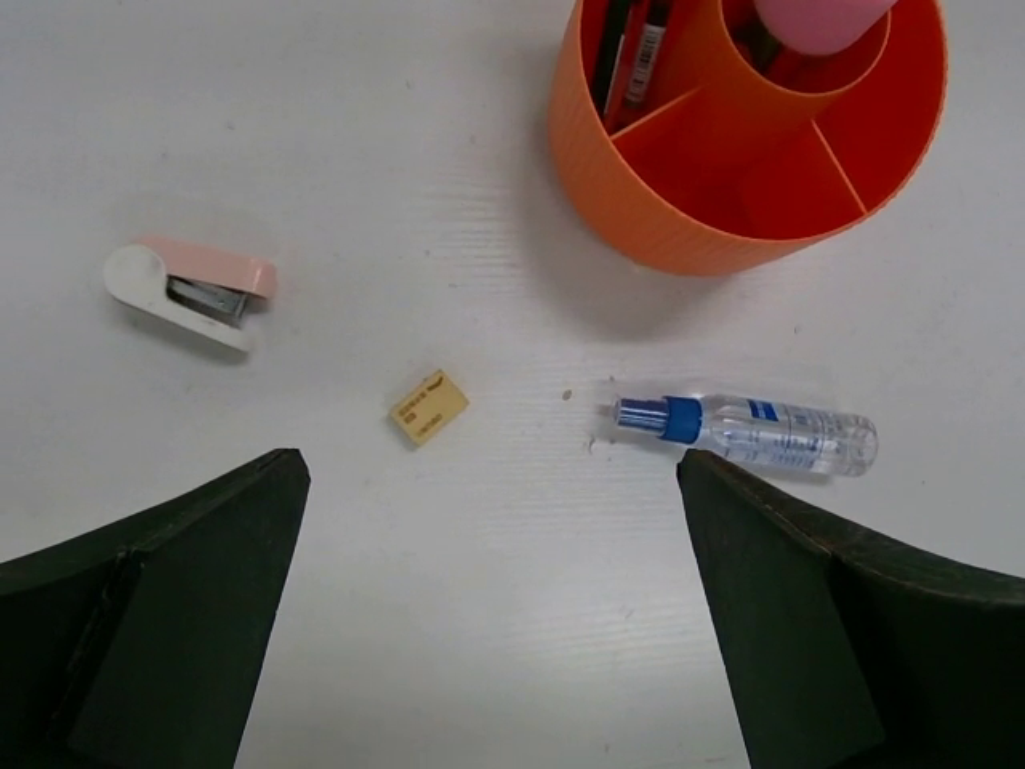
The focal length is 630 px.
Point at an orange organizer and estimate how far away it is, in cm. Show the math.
Location: (745, 167)
Opposite edges: (550, 137), (931, 137)
Size in the image = 931 − 550 = 381 px
Physical size ≈ 14.8 cm
Depth = focal length × physical size / size in the image = 630 × 14.8 / 381 = 24.5 cm
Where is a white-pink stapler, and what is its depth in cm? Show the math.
Location: (197, 287)
Opposite edges: (171, 323), (203, 245)
Size in the image = √((203 − 171)² + (323 − 245)²) = 84 px
Physical size ≈ 3.6 cm
Depth = focal length × physical size / size in the image = 630 × 3.6 / 84 = 27.0 cm
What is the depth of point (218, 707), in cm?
10.7
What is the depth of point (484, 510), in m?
0.305
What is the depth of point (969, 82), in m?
0.344
